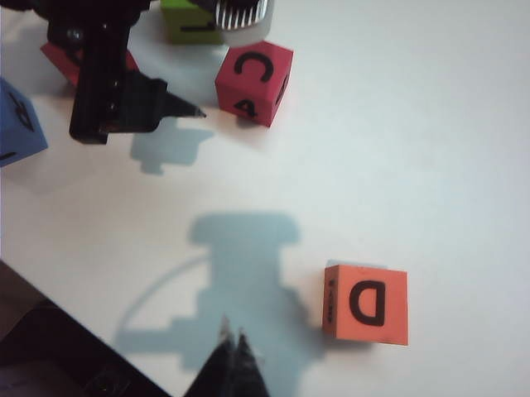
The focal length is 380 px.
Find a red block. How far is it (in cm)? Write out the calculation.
Location: (252, 78)
Edge pixels: (238, 115), (266, 42)
Apparent size = √((266 − 238)² + (115 − 42)²) = 78 px
Physical size ≈ 6.5 cm
Depth = focal length × physical size ÷ apparent size = 380 × 6.5 ÷ 78 = 31.7 cm
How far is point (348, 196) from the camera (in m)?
0.337
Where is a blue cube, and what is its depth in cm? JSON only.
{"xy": [22, 140], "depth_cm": 30.4}
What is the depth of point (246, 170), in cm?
33.7
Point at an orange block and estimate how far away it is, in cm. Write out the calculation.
Location: (365, 298)
Edge pixels: (363, 340), (370, 267)
Apparent size = √((370 − 363)² + (340 − 267)²) = 73 px
Physical size ≈ 5.0 cm
Depth = focal length × physical size ÷ apparent size = 380 × 5.0 ÷ 73 = 26.0 cm
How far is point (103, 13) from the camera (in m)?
0.181
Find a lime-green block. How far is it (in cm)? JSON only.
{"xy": [190, 24], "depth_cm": 33.8}
